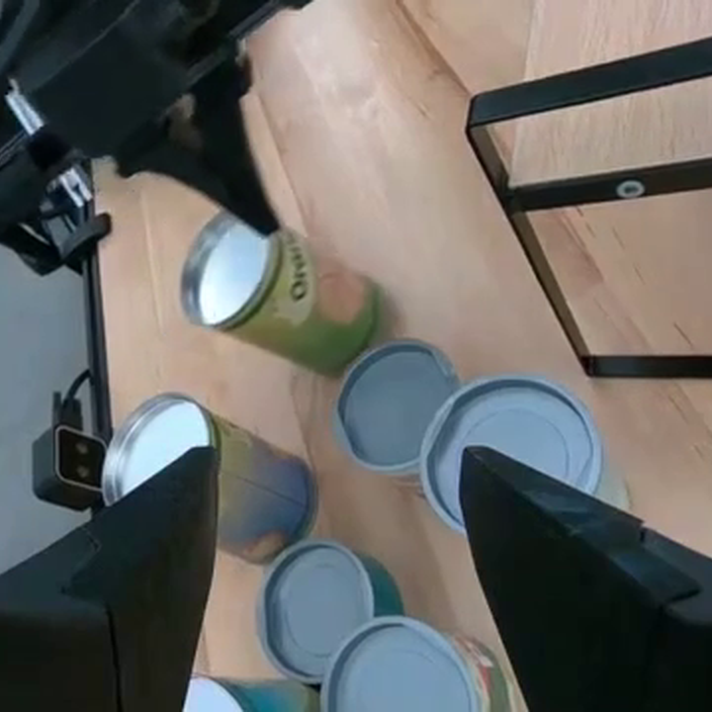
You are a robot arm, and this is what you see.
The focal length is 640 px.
[request] For alignment with the black bar near [606, 82], how should the TCP move across and up or down in its own frame? Report lengths in millimetres. Count right and down as positive.
[reply] [67, -65]
[request] The can near [277, 295] is on the left or the right of the end effector?
[reply] left
[request] How far must you still advance to be level with the can near [277, 295]? Report lengths in millimetres.
[reply] 213
[request] Tell me the distance from the viewpoint to the black bar near [606, 82]. Report lengths in millimetres.
[reply] 155
